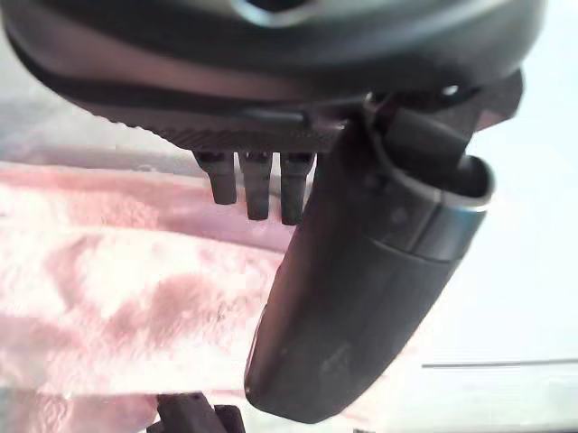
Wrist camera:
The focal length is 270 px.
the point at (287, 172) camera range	133mm
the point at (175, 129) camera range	63mm
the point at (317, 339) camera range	64mm
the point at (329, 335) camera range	62mm
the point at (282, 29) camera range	40mm
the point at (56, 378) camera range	167mm
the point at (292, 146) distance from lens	79mm
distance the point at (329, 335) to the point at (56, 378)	197mm
